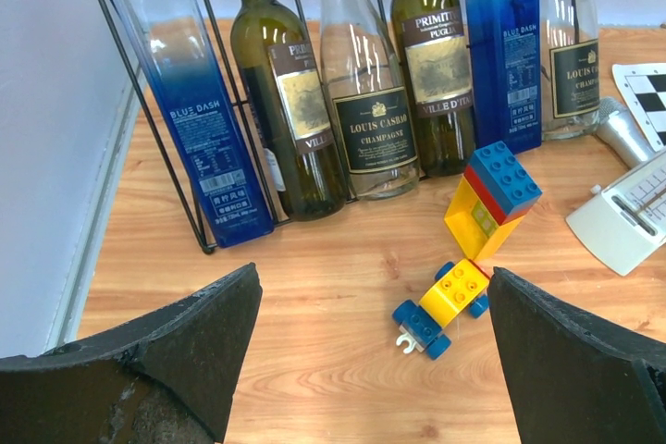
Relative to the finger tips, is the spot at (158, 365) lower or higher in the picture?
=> lower
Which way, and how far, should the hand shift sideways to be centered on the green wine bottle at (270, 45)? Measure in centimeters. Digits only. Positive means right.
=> -9.7
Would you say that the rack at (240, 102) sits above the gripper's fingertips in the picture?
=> yes
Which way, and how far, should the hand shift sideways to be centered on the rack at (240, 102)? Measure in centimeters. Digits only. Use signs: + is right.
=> -13.8
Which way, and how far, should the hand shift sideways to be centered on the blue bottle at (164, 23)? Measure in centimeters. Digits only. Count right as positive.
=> -17.7
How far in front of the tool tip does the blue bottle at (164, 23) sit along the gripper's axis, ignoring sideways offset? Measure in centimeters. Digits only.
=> 25.8
